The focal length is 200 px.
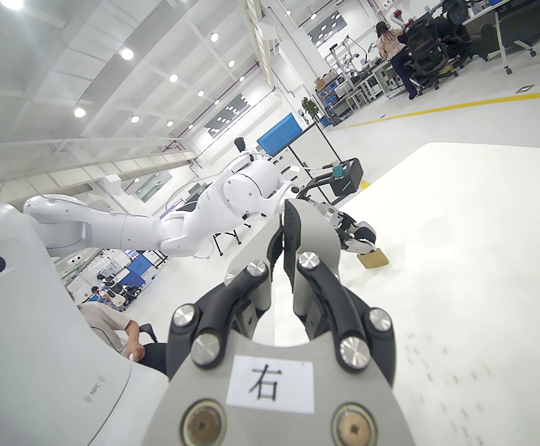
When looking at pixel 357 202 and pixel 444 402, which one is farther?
pixel 357 202

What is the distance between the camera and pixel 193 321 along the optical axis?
6.9 centimetres

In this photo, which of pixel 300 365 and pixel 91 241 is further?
pixel 91 241

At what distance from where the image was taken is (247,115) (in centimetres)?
515.1

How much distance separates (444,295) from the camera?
24.5cm

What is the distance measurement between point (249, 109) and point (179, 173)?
2.464 m

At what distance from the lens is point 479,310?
8.09 inches

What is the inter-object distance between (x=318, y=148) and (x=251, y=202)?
68.24 inches

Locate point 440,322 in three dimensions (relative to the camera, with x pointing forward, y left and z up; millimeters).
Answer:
(225, -203, -134)

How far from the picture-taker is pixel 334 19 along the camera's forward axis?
4729 mm

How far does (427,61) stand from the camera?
9.150 feet

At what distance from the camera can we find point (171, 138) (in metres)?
5.370

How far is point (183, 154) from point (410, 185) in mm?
5829

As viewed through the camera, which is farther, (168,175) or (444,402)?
(168,175)

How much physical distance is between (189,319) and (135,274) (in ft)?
17.253

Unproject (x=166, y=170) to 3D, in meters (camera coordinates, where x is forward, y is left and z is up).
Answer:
(5.311, 2.704, 1.049)

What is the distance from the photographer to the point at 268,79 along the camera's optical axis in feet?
16.956
